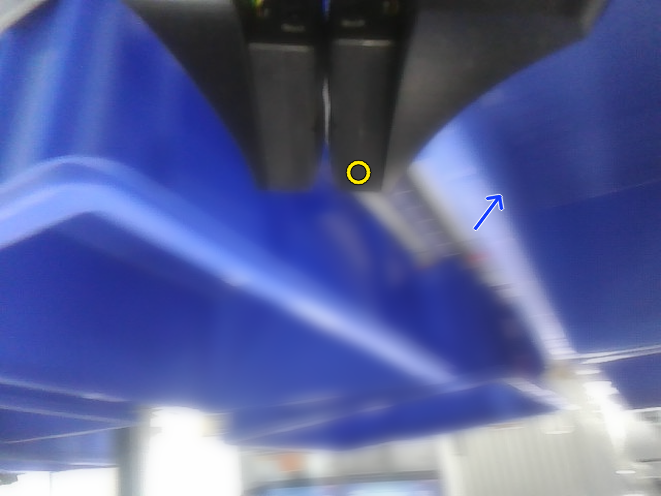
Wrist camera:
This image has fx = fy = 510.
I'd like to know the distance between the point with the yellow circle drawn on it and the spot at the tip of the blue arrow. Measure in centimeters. 22.9 cm
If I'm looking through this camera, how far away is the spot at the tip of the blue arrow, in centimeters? 31.7 cm
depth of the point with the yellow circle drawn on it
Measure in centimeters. 10.9 cm
